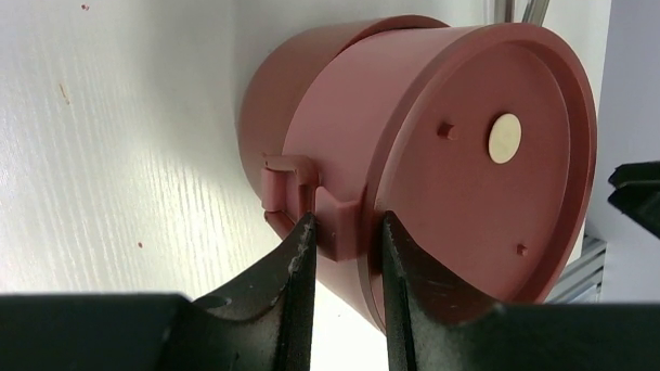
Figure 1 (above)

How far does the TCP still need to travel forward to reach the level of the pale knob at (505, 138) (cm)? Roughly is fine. Projected onto the approach axis, the distance from the fingertips to the pale knob at (505, 138) comes to 4 cm.
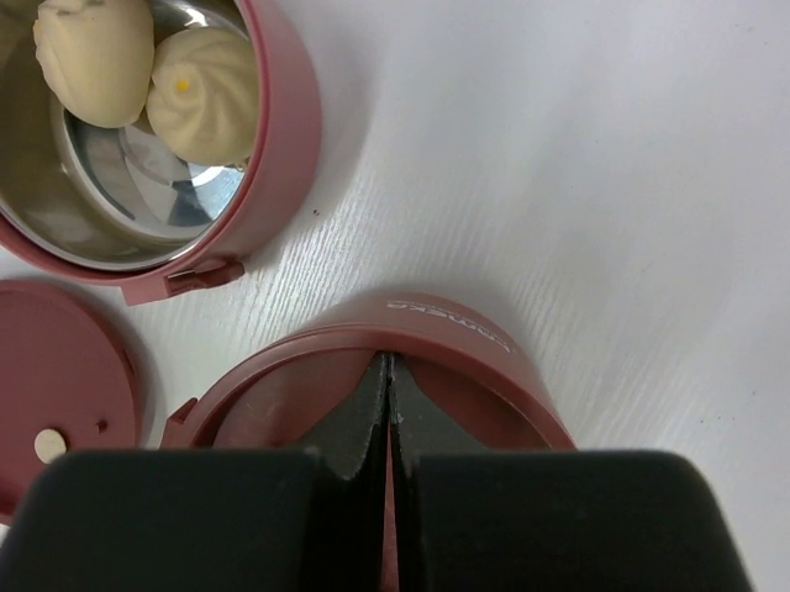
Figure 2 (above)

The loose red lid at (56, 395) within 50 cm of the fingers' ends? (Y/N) Y
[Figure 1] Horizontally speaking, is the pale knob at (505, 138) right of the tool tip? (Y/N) Y
